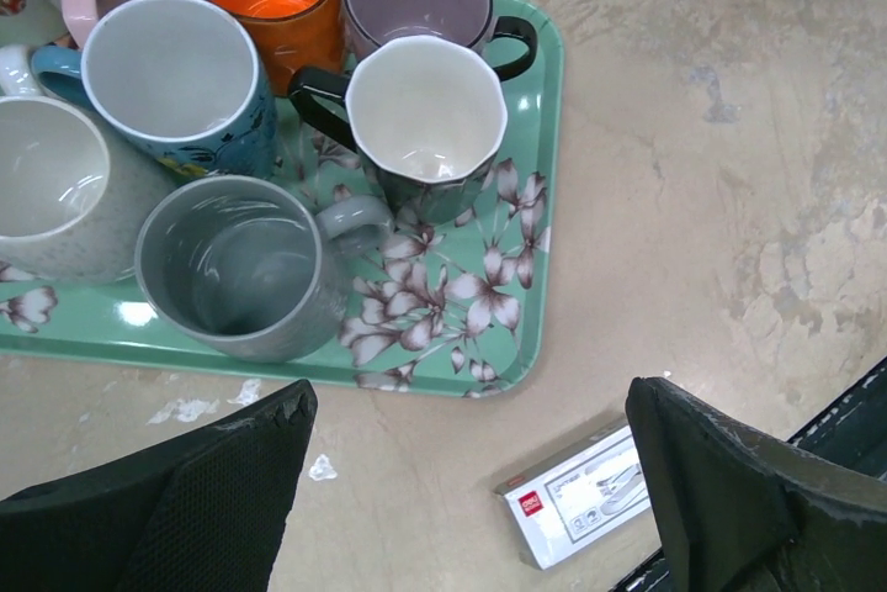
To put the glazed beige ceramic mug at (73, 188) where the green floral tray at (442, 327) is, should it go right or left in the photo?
right

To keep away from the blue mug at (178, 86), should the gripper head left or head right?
right

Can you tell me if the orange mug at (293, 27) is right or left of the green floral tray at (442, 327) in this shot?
left

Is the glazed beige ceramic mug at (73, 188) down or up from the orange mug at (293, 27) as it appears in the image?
down

